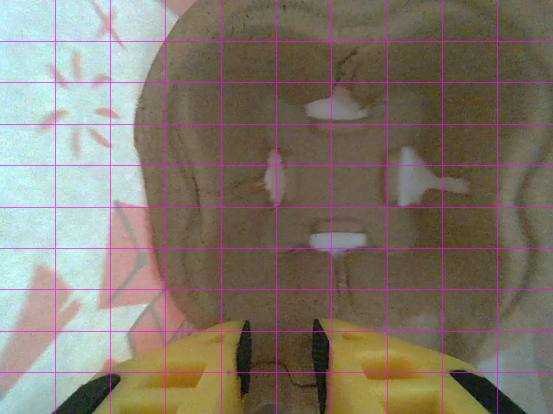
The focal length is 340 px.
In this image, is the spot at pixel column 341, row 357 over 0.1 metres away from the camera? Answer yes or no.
no
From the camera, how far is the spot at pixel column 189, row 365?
roughly 0.070 metres
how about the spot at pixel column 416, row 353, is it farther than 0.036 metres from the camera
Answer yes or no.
yes
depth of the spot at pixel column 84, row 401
roughly 0.055 metres
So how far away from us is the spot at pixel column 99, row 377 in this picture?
roughly 0.062 metres
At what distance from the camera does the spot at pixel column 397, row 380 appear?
roughly 0.060 metres
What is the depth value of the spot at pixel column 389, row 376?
roughly 0.072 metres
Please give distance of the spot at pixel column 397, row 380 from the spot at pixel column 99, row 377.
roughly 0.055 metres
